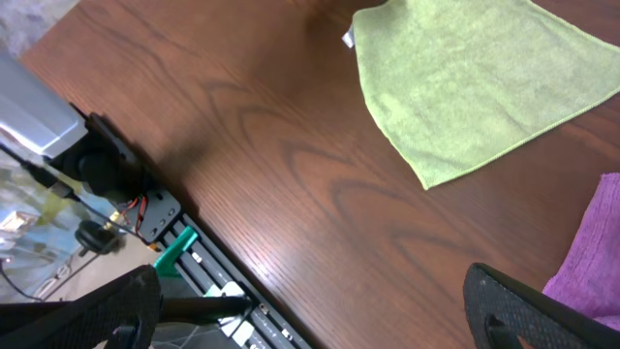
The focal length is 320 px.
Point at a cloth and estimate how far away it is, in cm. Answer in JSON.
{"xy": [480, 71], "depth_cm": 43.7}
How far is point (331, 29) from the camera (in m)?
0.527
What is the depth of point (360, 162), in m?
0.435
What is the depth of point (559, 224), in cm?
35.2
